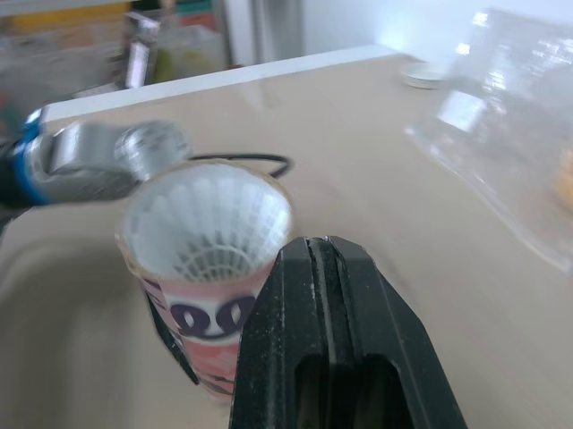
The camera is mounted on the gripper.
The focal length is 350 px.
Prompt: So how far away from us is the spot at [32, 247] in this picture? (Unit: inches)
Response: approx. 13.8 in

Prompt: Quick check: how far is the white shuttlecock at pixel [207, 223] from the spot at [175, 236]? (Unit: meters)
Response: approx. 0.016 m

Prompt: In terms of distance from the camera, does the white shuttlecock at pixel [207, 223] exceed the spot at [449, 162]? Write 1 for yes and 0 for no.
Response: 0

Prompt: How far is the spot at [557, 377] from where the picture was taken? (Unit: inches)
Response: approx. 9.0 in

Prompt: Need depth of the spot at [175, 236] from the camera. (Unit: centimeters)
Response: approx. 16.4 cm

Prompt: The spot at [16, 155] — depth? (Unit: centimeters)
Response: approx. 27.5 cm

